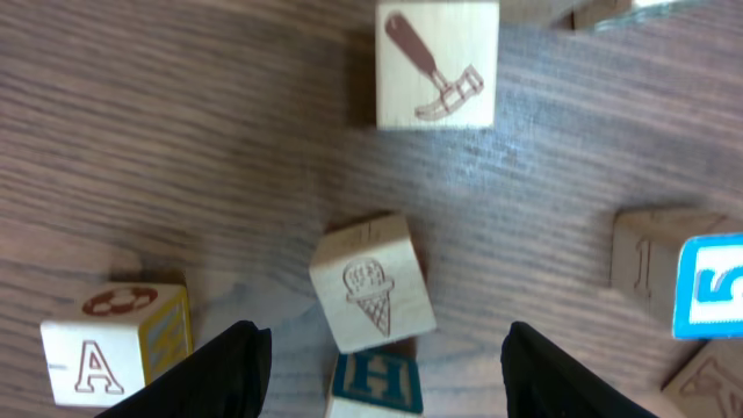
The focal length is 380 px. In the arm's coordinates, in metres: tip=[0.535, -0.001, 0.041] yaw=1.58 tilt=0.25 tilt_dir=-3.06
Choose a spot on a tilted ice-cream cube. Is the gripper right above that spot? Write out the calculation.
Tilted ice-cream cube: at (369, 290)
Going straight down, the gripper lands at: (370, 319)
Error right in the picture ≈ 0.000 m
Error up in the picture ≈ 0.009 m
Picture right, in the arm's axes = (cos(yaw), sin(yaw)) = (cos(1.58), sin(1.58)) = (-0.009, 1.000)
Picture up, in the arm's axes = (-sin(yaw), cos(yaw)) = (-1.000, -0.009)
Move = error right × picture right + error up × picture up = 0.000 × (-0.009, 1.000) + 0.009 × (-1.000, -0.009) = (-0.009, 0.000) m
Target = tip + move = (0.535, -0.001) + (-0.009, 0.000) = (0.526, -0.001) m
Length of the move = √((-0.009)² + 0.000²) = 0.009 m
Lined up (within 0.02 m)? 0.009 < 0.02, so yes
